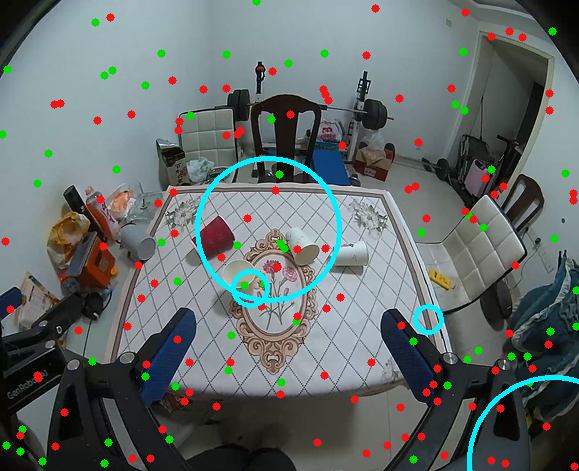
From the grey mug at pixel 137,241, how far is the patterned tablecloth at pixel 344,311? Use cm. 60.4 cm
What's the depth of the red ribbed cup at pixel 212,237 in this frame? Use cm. 58.2 cm
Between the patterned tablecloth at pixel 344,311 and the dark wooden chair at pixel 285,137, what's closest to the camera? the patterned tablecloth
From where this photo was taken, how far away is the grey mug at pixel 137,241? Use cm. 54.4 cm
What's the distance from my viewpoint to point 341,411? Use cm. 90.6 cm
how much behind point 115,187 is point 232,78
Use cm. 98.5 cm
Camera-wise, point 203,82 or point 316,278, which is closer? point 316,278
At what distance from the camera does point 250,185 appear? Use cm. 83.5 cm
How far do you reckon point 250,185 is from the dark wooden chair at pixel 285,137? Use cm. 63.3 cm
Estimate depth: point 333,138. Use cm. 201.8 cm
